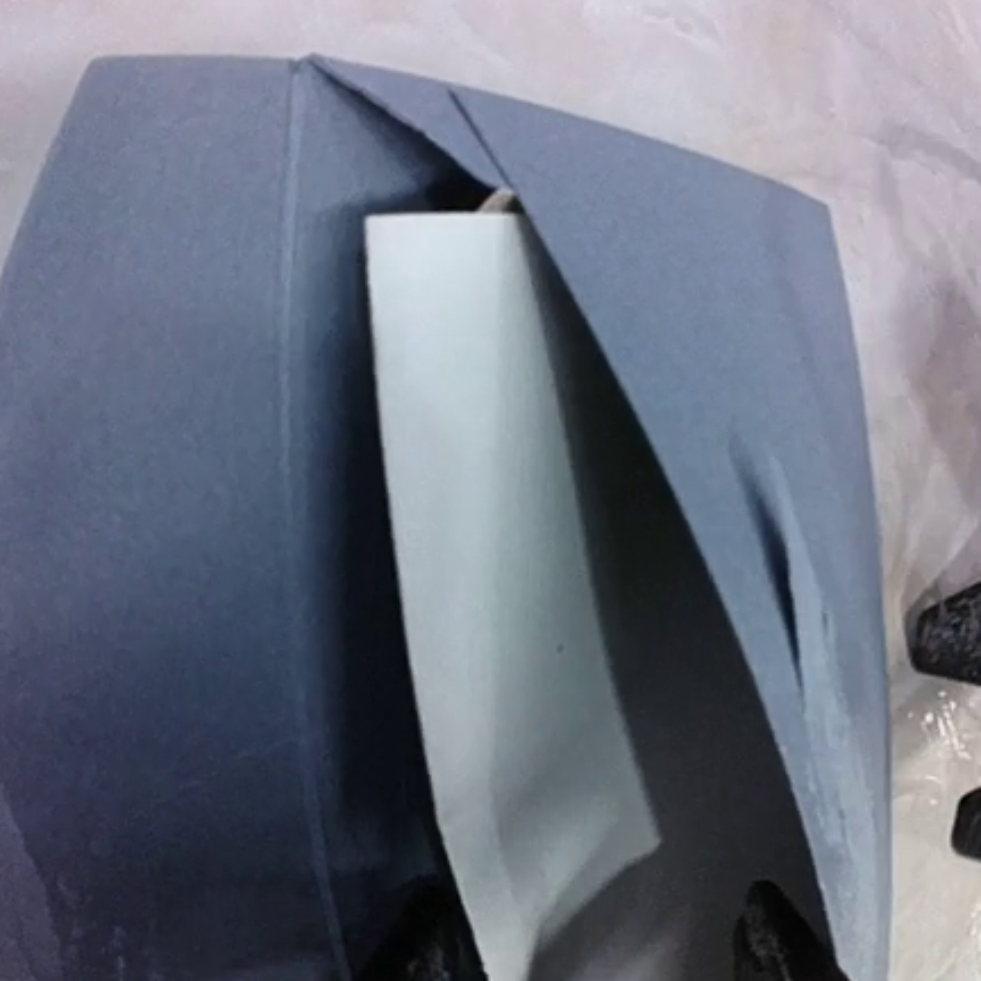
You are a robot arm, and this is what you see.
Q1. Starting at the envelope at 155,546 in the picture, which direction, right or left, leads horizontally to the white letter at 482,566?
A1. right

Q2. Suppose this picture is shown in a mirrored, selfie-style preview. Does the envelope at 155,546 appear on the right or left side of the white letter at 482,566?
A2. right

